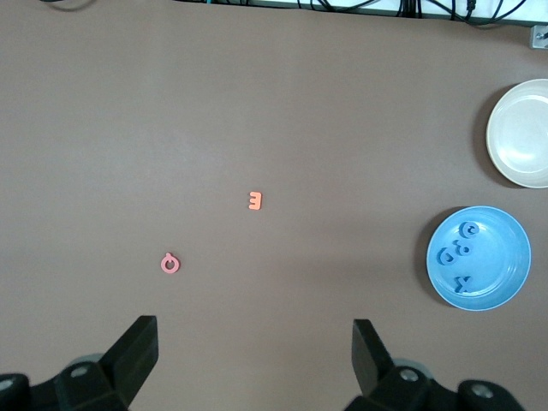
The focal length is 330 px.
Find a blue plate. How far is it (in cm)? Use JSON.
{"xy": [507, 257], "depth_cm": 63.4}
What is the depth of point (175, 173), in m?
0.62
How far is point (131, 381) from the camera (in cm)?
12.3
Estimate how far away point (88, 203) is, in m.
0.62
